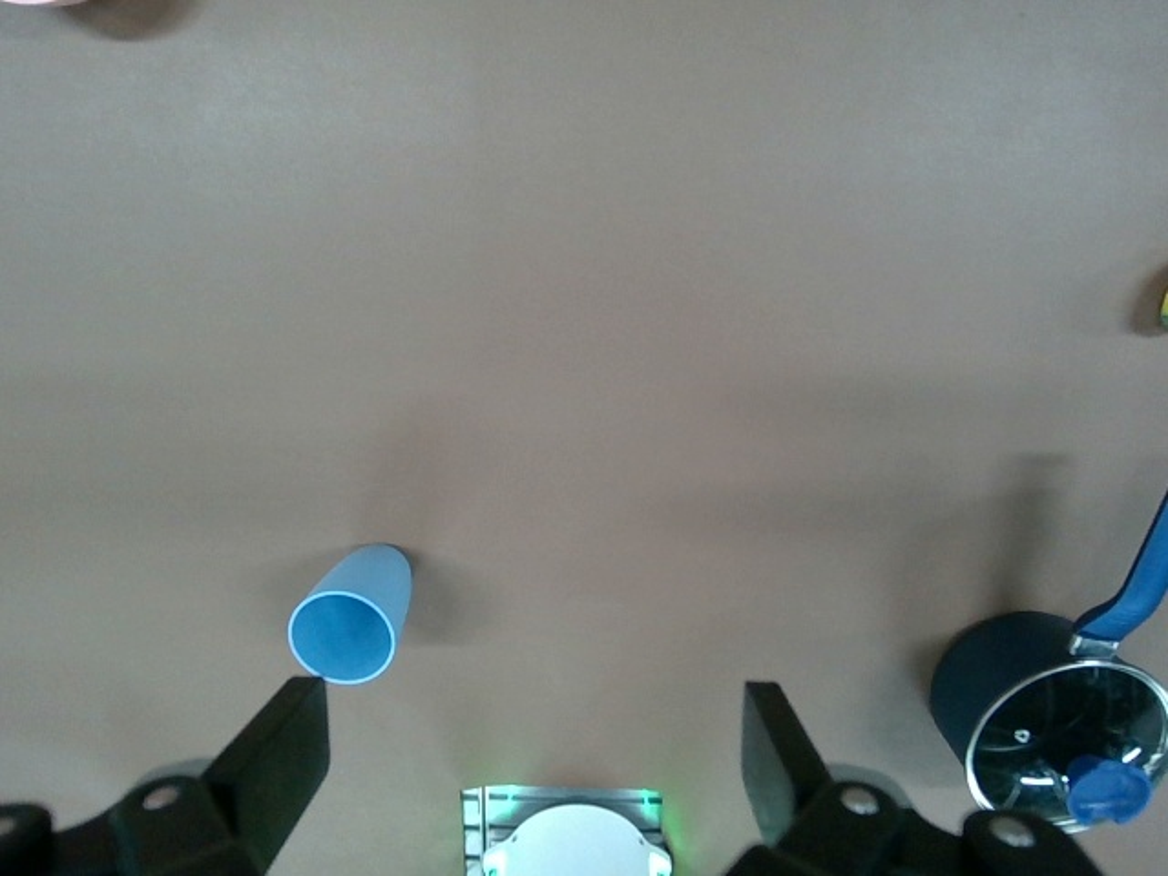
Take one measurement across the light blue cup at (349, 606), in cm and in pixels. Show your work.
Real span ≈ 7.6 cm
Edge pixels: (322, 578), (394, 651)
Span in the image = √((394 − 322)² + (651 − 578)²) = 103 px
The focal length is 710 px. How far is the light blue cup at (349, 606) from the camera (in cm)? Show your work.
Distance from the camera = focal length × real span / span in the image = 710 × 7.6 / 103 = 52.4 cm
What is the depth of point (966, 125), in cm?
49.9
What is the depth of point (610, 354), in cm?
55.2
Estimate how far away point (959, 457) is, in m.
0.58
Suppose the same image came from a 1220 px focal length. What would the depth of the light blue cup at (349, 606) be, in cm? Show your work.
Distance from the camera = focal length × real span / span in the image = 1220 × 7.6 / 103 = 90.0 cm
